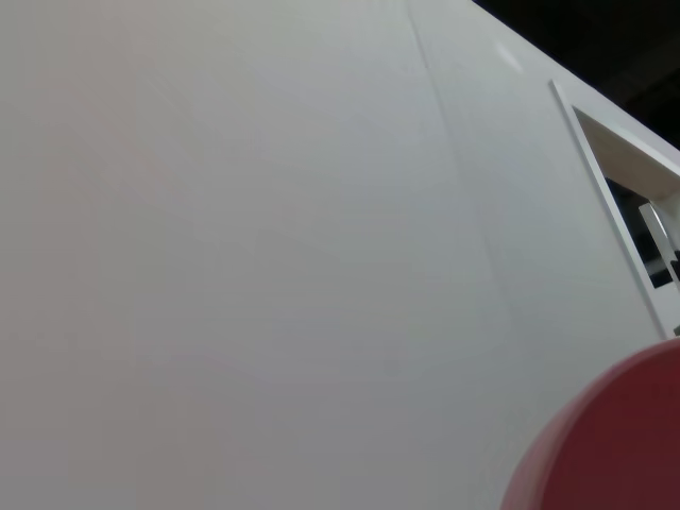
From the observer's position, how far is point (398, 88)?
0.97 meters

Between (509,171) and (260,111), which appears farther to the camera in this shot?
(509,171)

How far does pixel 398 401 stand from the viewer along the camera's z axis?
0.67 meters

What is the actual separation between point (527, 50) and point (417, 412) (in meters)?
1.08

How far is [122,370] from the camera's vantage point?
483 mm

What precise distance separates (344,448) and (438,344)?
0.686 feet

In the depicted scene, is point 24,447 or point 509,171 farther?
point 509,171

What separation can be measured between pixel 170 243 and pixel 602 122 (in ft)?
4.31

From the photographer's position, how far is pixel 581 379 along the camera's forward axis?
3.112 ft

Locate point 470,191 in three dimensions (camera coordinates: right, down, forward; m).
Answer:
(0.206, -0.100, 0.975)

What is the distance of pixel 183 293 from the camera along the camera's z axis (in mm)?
548

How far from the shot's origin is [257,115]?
0.72 meters

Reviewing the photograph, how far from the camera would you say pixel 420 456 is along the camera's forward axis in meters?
0.65

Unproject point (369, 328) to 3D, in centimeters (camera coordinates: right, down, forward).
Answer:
(3.8, 7.5, 68.3)

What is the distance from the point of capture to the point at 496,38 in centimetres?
137.5

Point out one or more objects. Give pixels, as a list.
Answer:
- pink bowl [611, 446]

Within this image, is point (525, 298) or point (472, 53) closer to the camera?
point (525, 298)

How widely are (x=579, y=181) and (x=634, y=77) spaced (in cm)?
332.5
